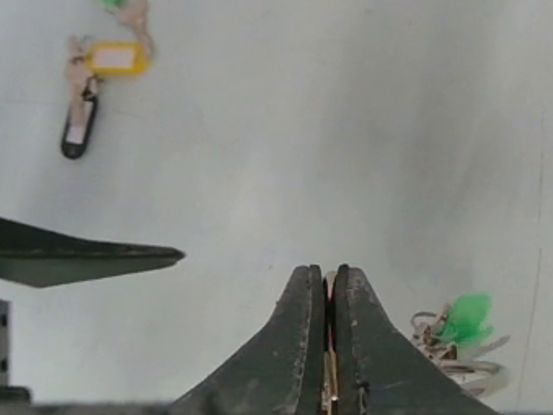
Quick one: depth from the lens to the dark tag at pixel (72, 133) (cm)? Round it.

49 centimeters

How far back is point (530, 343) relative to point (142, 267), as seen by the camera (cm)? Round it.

5 centimeters

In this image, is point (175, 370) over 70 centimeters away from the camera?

No

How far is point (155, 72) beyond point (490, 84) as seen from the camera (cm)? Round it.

9 centimeters

